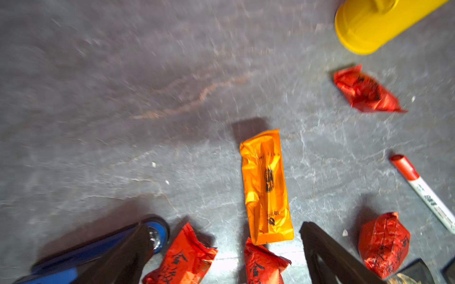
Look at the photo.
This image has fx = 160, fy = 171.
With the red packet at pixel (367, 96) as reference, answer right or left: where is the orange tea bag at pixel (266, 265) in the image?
left
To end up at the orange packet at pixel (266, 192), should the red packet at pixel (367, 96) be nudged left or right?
left
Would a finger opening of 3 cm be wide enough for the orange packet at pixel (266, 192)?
no
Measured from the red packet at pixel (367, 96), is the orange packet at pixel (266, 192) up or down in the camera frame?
down
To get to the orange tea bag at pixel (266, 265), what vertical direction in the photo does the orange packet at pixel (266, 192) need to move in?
down
